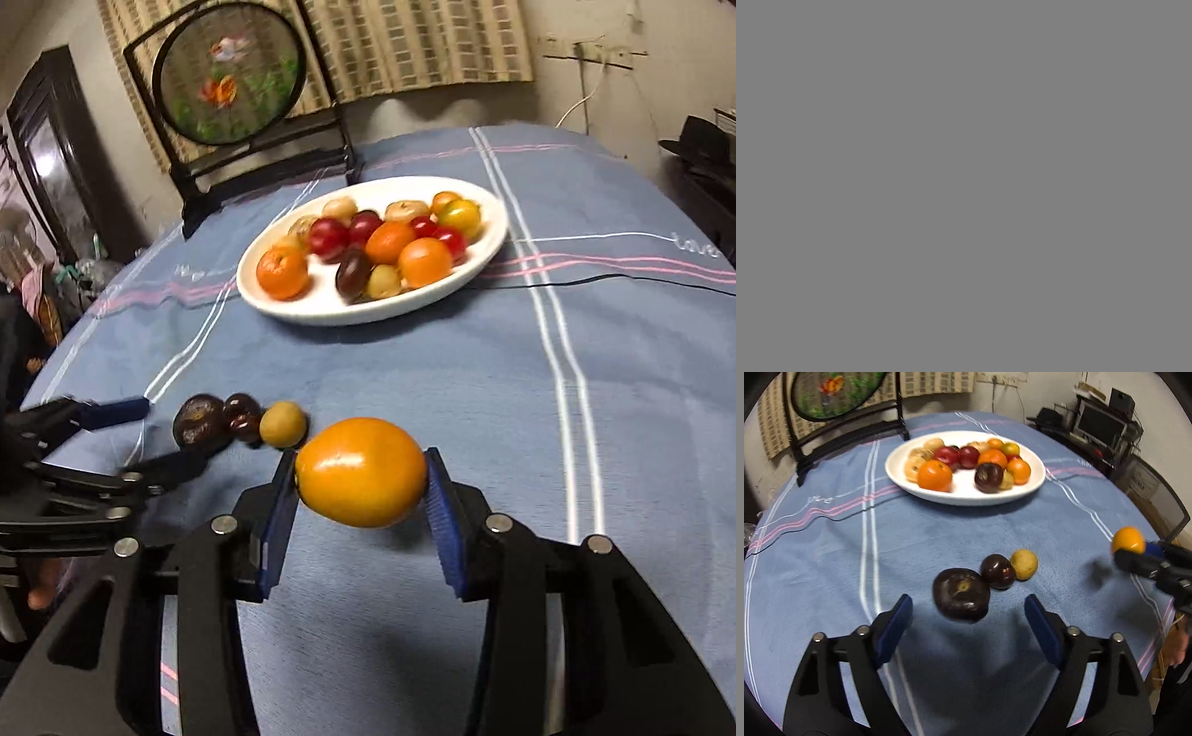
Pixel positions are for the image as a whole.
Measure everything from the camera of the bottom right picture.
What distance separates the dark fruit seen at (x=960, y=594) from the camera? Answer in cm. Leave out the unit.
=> 12.5
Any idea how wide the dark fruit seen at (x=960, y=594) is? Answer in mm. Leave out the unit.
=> 45
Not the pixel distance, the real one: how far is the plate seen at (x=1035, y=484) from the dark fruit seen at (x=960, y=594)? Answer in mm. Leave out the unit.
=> 171
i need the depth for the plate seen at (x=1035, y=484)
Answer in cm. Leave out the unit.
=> 20.3
